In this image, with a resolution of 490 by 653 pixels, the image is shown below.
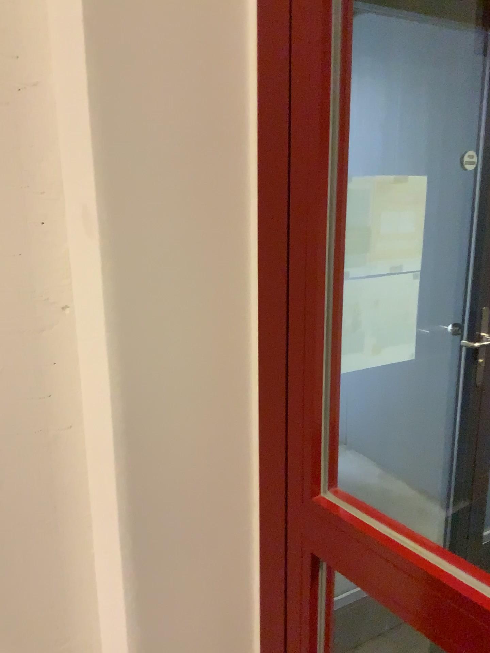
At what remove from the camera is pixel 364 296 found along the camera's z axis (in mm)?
1710

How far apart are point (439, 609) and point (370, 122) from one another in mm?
2726

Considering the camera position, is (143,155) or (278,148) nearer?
(143,155)

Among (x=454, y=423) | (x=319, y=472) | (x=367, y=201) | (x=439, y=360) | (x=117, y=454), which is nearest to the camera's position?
(x=117, y=454)

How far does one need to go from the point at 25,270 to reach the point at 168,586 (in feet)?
1.78

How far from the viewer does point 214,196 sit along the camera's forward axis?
794 millimetres

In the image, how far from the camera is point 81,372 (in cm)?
81

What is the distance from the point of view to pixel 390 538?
715 millimetres

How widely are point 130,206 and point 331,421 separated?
1.44 ft

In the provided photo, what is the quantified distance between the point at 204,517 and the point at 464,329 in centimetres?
88

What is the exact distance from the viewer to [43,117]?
73 centimetres

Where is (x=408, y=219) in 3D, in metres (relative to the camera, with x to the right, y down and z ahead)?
(0.52, -0.32, 1.73)

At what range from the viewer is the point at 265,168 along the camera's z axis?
0.80 metres

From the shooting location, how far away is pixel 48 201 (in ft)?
2.45

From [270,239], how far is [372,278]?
3.14ft

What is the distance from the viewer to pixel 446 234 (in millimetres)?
1380

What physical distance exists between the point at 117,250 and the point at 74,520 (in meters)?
0.44

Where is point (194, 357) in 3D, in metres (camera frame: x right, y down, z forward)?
(-0.08, 0.06, 0.82)

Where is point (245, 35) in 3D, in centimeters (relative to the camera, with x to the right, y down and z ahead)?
(0, -41, 78)

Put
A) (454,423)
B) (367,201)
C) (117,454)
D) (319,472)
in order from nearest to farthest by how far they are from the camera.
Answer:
(117,454) < (319,472) < (367,201) < (454,423)

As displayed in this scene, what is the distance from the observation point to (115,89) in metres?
0.68

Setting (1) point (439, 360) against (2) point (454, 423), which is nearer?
(1) point (439, 360)

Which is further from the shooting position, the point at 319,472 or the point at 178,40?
the point at 319,472
